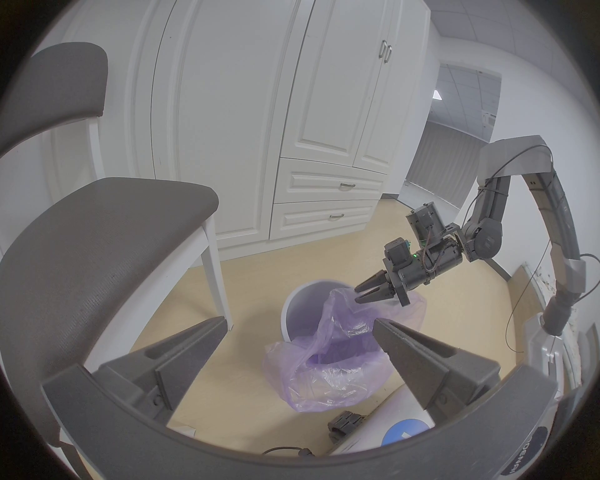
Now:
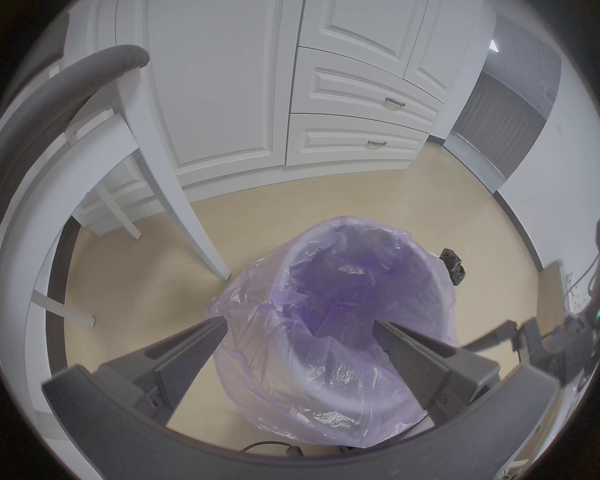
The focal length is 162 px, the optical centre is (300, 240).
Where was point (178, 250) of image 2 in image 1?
[186, 306]
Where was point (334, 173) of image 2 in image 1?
[305, 242]
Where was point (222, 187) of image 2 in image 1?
[220, 256]
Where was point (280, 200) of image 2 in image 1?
[266, 267]
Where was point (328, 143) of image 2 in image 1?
[300, 221]
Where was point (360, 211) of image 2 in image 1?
[328, 270]
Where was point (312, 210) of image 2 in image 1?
[291, 273]
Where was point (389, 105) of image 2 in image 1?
[343, 188]
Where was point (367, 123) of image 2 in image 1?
[327, 203]
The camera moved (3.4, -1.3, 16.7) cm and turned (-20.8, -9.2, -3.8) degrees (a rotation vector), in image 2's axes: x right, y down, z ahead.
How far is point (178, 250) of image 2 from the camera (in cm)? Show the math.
Same point in image 1: (186, 306)
Lens distortion: too large to triangulate
Estimated depth ≈ 41.0 cm
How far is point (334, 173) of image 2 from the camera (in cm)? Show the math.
Same point in image 1: (305, 242)
Lens distortion: small
Without the rotation = (305, 242) rotated by (20.8, 9.2, 3.8) degrees = (335, 181)
Shift in y = 181 − 173 = 8 px, too small to triangulate
Estimated depth ≈ 67.3 cm
